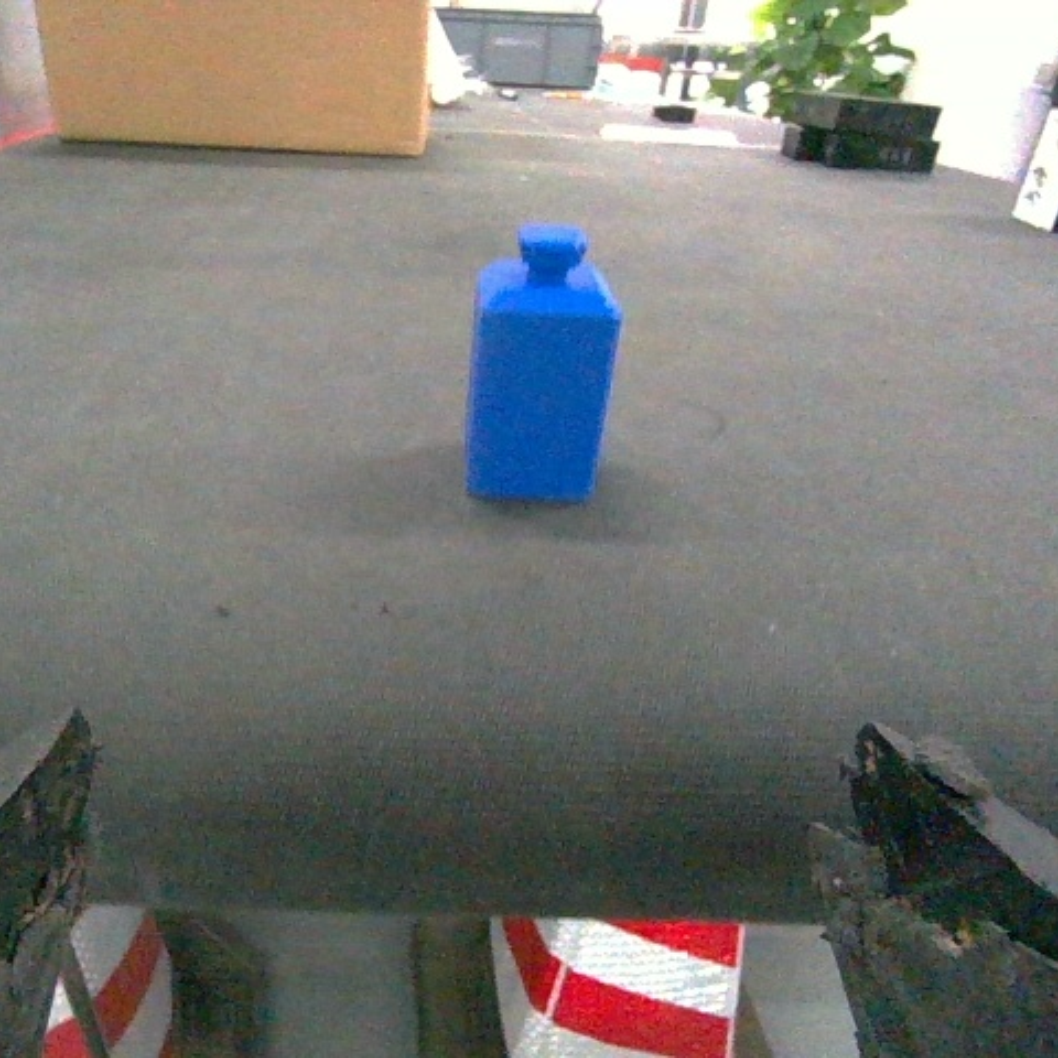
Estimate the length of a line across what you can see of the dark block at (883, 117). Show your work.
True size: about 18.6 cm
Edge pixels: (791, 105), (935, 125)
Size in the image = sqrt((935 - 791)^2 + (125 - 105)^2) = 145 px
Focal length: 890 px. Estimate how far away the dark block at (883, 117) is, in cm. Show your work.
Distance from the camera = focal length * true size / size in the image = 890 * 18.6 / 145 = 114.2 cm
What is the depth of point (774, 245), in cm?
73.9
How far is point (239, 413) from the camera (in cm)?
38.6
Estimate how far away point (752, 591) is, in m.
0.280
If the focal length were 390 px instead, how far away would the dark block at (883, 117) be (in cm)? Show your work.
Distance from the camera = focal length * true size / size in the image = 390 * 18.6 / 145 = 50.0 cm
